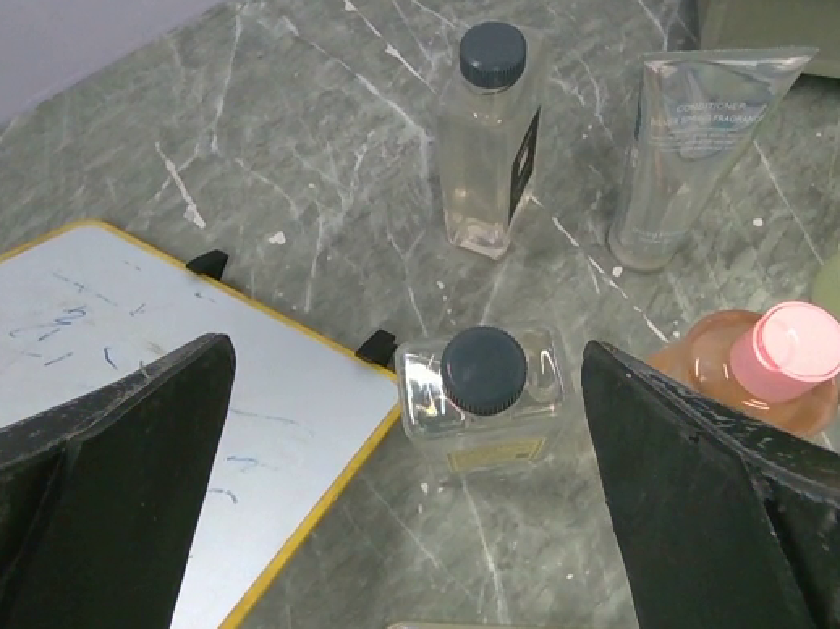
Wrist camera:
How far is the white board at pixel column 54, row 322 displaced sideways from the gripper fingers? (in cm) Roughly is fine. Left: 23 cm.
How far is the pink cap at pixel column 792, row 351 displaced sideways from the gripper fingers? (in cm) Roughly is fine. Right: 13 cm.
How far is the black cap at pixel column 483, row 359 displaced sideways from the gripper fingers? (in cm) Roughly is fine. Right: 3 cm.
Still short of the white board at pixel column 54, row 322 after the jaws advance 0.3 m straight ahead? No.
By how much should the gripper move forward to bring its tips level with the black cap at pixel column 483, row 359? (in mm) ~59 mm.
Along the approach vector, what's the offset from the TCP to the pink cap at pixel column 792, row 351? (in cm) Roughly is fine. ~4 cm.
